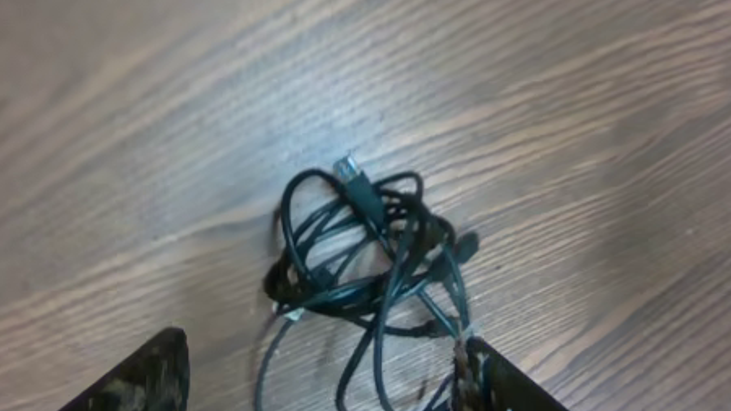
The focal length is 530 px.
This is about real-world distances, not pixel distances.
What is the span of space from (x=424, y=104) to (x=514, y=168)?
0.243 feet

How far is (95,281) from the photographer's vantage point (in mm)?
314

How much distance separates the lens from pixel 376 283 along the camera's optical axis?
0.34m

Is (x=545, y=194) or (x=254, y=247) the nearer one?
(x=254, y=247)

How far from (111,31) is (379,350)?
26.4cm

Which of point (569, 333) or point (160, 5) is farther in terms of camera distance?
point (569, 333)

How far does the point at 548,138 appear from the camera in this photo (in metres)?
0.37

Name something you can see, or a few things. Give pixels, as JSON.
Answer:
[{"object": "cables", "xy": [369, 288]}]

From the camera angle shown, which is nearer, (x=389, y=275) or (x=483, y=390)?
(x=483, y=390)

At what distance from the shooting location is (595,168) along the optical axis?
372mm

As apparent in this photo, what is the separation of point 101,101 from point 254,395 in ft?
0.68

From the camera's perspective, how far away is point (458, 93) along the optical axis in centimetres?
35.8

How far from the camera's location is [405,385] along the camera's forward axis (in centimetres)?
34.3

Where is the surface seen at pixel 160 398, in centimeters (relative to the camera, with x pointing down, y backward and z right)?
(2.9, -7.9, -3.1)

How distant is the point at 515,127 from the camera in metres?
0.36

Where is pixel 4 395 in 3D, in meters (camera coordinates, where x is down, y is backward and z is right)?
(0.113, -0.303, -0.214)

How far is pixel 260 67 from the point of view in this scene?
13.26 inches

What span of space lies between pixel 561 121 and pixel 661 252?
11.4 centimetres
